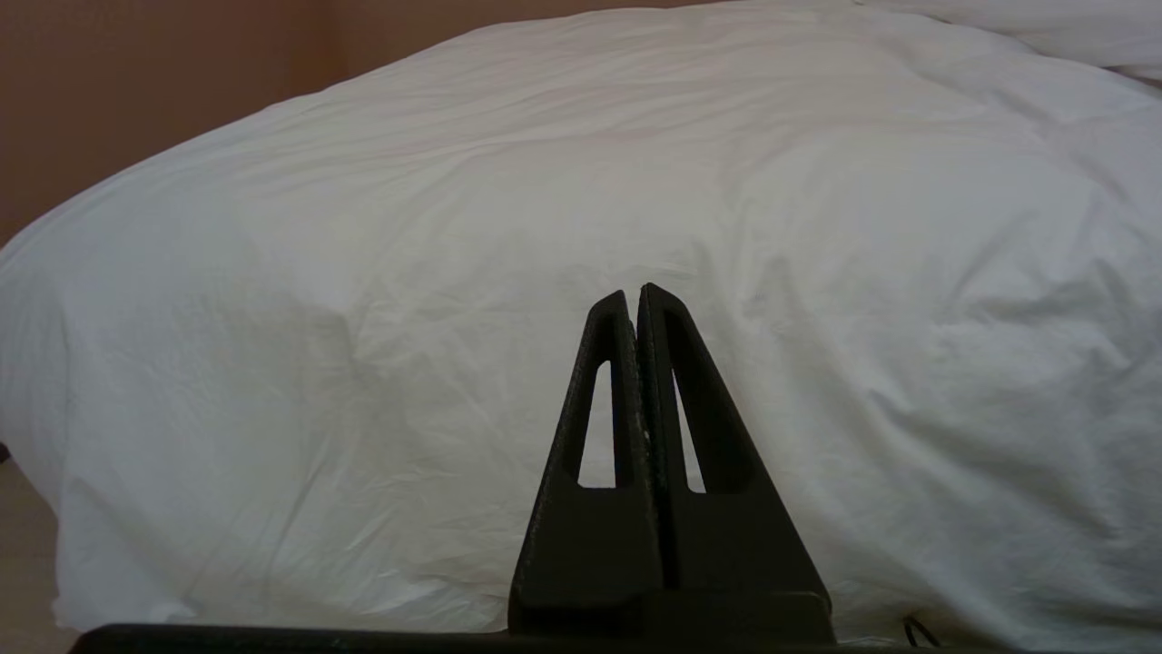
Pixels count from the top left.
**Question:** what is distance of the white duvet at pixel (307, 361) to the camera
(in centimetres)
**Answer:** approximately 47.7cm

